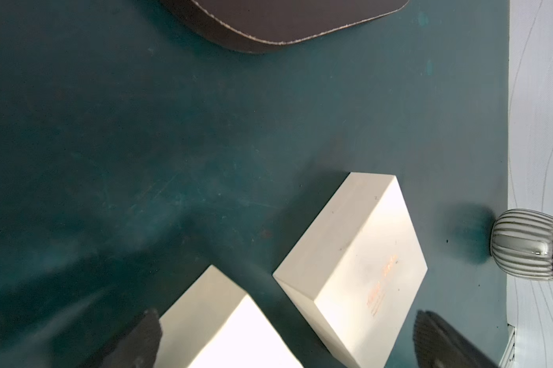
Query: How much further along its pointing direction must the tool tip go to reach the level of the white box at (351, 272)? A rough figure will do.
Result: 5cm
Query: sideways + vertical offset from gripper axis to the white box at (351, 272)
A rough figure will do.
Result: Right: 3cm; down: 2cm
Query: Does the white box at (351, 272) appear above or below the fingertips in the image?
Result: Above
